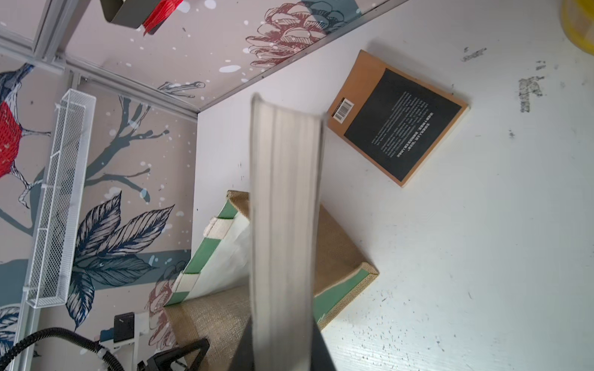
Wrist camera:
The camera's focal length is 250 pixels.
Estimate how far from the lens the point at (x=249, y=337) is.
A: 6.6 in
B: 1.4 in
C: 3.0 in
C
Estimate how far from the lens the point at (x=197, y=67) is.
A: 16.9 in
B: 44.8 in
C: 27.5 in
C
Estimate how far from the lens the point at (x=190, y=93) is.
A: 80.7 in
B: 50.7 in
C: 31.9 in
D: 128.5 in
C
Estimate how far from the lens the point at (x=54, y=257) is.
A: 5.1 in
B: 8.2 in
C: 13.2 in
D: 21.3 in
D
